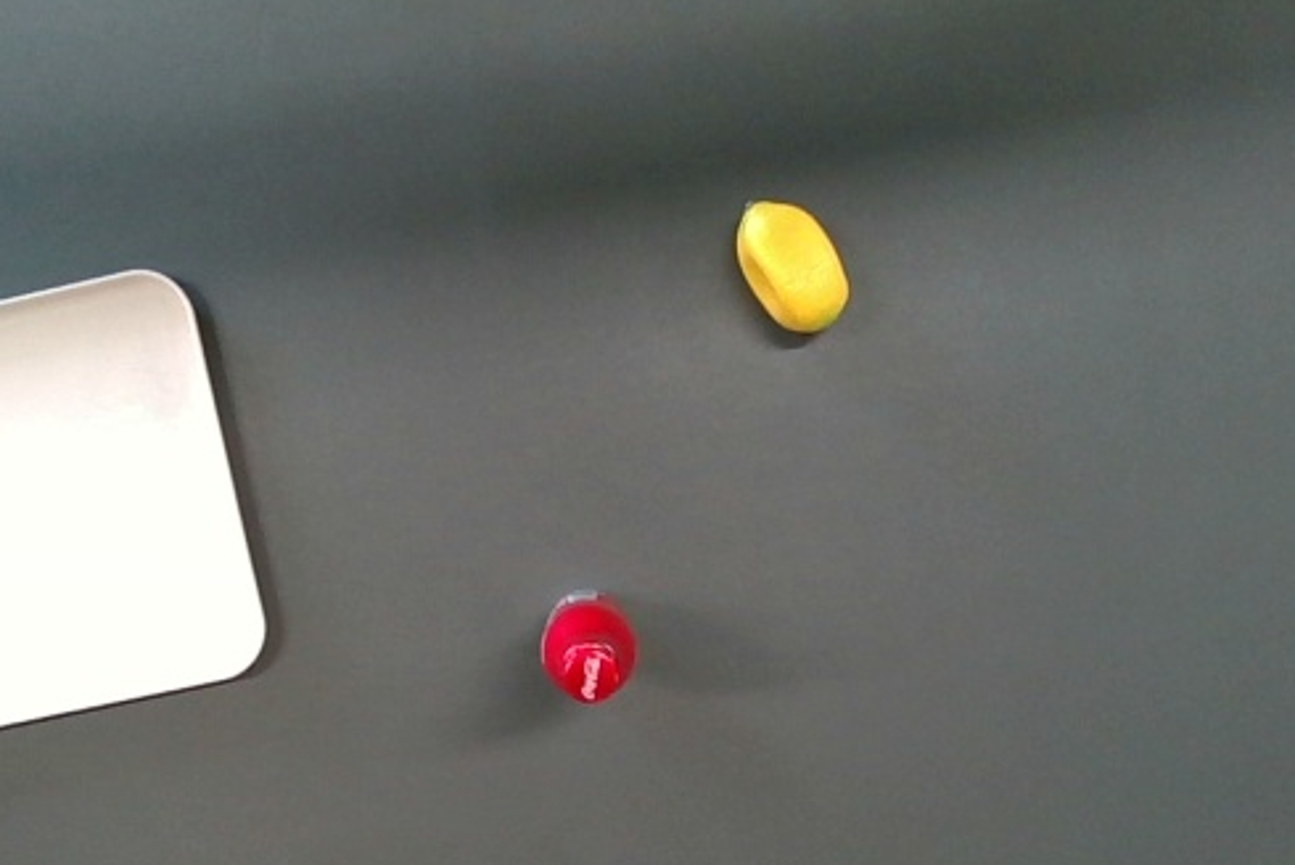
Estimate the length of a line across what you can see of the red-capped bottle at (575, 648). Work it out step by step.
True size ~ 4.7 cm
Opposite edges: (543, 648), (635, 648)
Apparent size = 635 - 543 = 92 px
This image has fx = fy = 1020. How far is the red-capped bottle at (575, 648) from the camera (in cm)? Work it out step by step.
Depth = focal length * true size / apparent size = 1020 * 4.7 / 92 = 52.1 cm
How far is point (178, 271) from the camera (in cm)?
65.0
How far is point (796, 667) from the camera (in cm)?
66.5
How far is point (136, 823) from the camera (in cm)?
67.5
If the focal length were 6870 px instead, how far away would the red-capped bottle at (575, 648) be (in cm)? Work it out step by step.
Depth = focal length * true size / apparent size = 6870 * 4.7 / 92 = 351.0 cm
